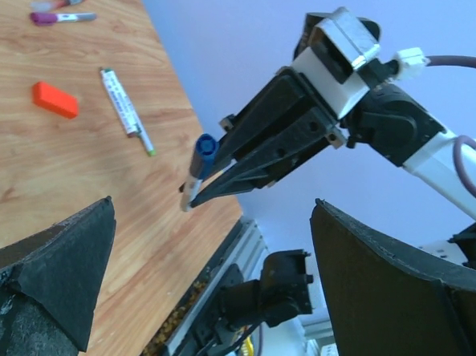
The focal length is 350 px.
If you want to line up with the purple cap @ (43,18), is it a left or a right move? Left.
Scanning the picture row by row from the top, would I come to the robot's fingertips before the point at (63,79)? No.
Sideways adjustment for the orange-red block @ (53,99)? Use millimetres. 180 mm to the left.
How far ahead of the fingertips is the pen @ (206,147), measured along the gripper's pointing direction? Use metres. 0.096 m.
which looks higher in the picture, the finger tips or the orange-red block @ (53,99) The orange-red block @ (53,99).
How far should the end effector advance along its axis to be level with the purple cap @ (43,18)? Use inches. 13.0 in.
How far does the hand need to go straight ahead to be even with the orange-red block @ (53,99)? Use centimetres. 21.7 cm.
